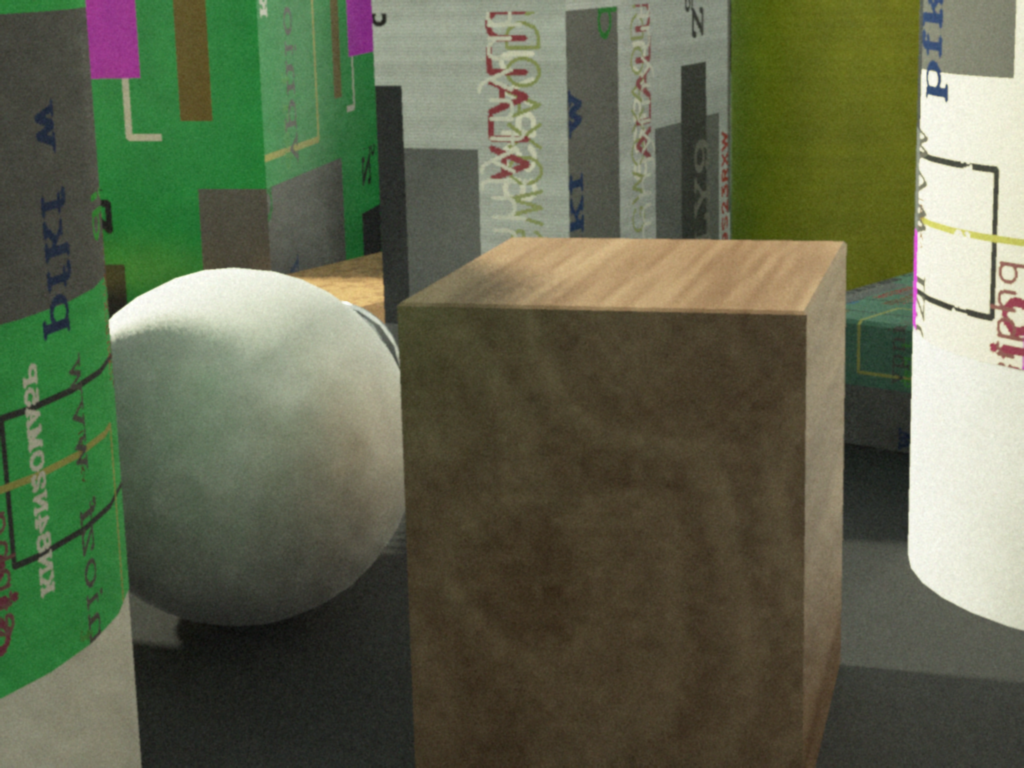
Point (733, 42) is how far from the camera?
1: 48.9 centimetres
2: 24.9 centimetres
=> 1
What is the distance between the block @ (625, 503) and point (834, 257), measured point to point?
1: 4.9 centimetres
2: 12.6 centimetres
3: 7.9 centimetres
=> 1
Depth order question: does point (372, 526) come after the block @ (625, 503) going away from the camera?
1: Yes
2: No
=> 1
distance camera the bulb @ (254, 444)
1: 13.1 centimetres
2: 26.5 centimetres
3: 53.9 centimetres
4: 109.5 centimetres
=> 2
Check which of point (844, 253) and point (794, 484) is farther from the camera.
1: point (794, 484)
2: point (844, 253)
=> 2
